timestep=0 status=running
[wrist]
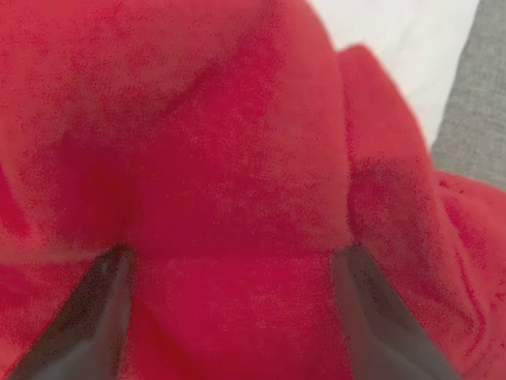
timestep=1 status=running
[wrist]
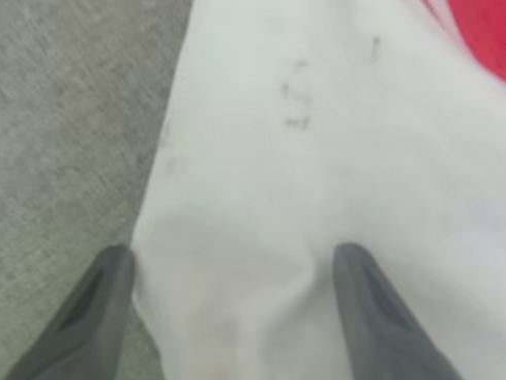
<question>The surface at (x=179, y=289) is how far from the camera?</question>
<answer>The surface at (x=179, y=289) is at a depth of 107 millimeters.</answer>
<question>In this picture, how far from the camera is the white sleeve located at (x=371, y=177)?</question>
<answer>The distance between the lens and the white sleeve located at (x=371, y=177) is 109 millimeters.</answer>
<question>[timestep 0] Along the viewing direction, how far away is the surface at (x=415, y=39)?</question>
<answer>Relative to the camera, the surface at (x=415, y=39) sits at a depth of 167 millimeters.</answer>
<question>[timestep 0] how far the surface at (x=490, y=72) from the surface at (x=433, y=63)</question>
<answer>The real-world distance between the surface at (x=490, y=72) and the surface at (x=433, y=63) is approximately 20 millimeters.</answer>
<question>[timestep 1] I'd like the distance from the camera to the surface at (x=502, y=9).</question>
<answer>The camera sees the surface at (x=502, y=9) at a depth of 116 millimeters.</answer>
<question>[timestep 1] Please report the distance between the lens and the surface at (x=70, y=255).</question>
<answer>From where the picture was taken, the surface at (x=70, y=255) is about 110 millimeters away.</answer>
